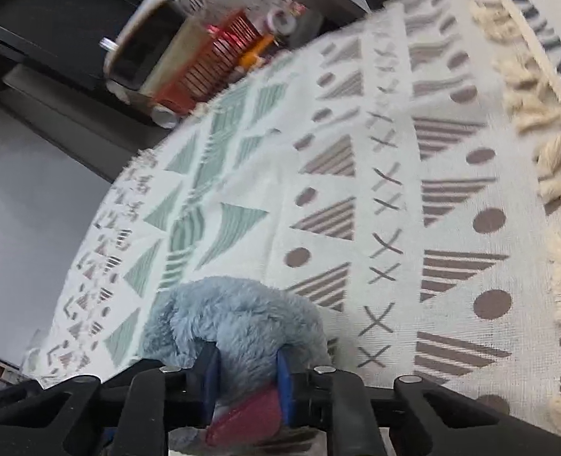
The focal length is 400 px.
the spot at [329, 276] depth value: 22.6 cm
estimated depth of the spot at [32, 419]: 6.6 cm
the spot at [395, 331] z distance from camera: 18.0 cm
3D dist the spot at [402, 262] to the spot at [32, 419]: 17.9 cm
the spot at [275, 417] vs the spot at [450, 353] closest: the spot at [275, 417]
est. distance the spot at [330, 317] to the spot at [329, 276]: 2.6 cm
the spot at [330, 317] camera distance: 21.0 cm
distance between the spot at [275, 417] and the spot at [395, 331]: 8.2 cm
